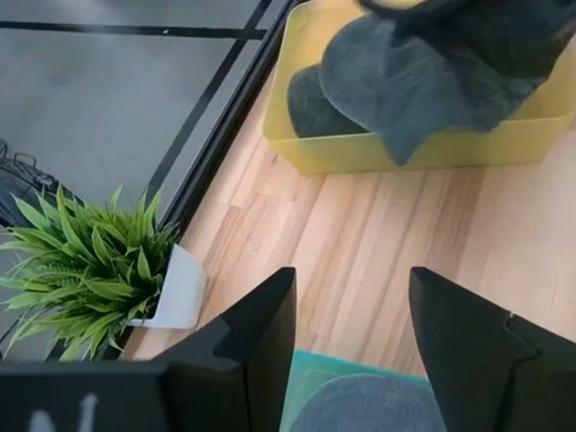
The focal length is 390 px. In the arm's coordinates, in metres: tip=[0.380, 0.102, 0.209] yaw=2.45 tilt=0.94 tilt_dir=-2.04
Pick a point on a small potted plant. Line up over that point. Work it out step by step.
Small potted plant: pixel (105, 276)
Where the gripper would land: (411, 380)
Gap right in the image ≈ -0.199 m
Gap up in the image ≈ 0.068 m
Image right, in the arm's axes = (cos(yaw), sin(yaw)) = (cos(2.45), sin(2.45)) = (-0.770, 0.638)
Image up, in the arm's axes = (-sin(yaw), cos(yaw)) = (-0.638, -0.770)
Move = gap right * image right + gap up * image up = -0.199 * (-0.770, 0.638) + 0.068 * (-0.638, -0.770) = (0.110, -0.179) m
New position = tip + move = (0.380, 0.102) + (0.110, -0.179) = (0.490, -0.077) m
Distance to move = sqrt(0.110^2 + (-0.179)^2) = 0.210 m
Already lined up (within 0.02 m)? 0.210 >= 0.02, so no
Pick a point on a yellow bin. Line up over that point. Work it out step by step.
Yellow bin: pixel (345, 154)
Where the gripper would land: (411, 380)
Gap right in the image ≈ -0.039 m
Gap up in the image ≈ 0.202 m
Image right, in the arm's axes = (cos(yaw), sin(yaw)) = (cos(2.45), sin(2.45)) = (-0.770, 0.638)
Image up, in the arm's axes = (-sin(yaw), cos(yaw)) = (-0.638, -0.770)
Move = gap right * image right + gap up * image up = -0.039 * (-0.770, 0.638) + 0.202 * (-0.638, -0.770) = (-0.099, -0.180) m
New position = tip + move = (0.380, 0.102) + (-0.099, -0.180) = (0.281, -0.078) m
Distance to move = sqrt((-0.099)^2 + (-0.180)^2) = 0.205 m
Already lined up (within 0.02 m)? 0.205 >= 0.02, so no
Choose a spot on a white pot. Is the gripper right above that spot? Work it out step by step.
White pot: pixel (179, 304)
Where the gripper would land: (411, 380)
Gap right in the image ≈ -0.188 m
Gap up in the image ≈ 0.072 m
Image right, in the arm's axes = (cos(yaw), sin(yaw)) = (cos(2.45), sin(2.45)) = (-0.770, 0.638)
Image up, in the arm's axes = (-sin(yaw), cos(yaw)) = (-0.638, -0.770)
Move = gap right * image right + gap up * image up = -0.188 * (-0.770, 0.638) + 0.072 * (-0.638, -0.770) = (0.099, -0.175) m
New position = tip + move = (0.380, 0.102) + (0.099, -0.175) = (0.479, -0.073) m
Distance to move = sqrt(0.099^2 + (-0.175)^2) = 0.201 m
Lined up (within 0.02 m)? 0.201 >= 0.02, so no
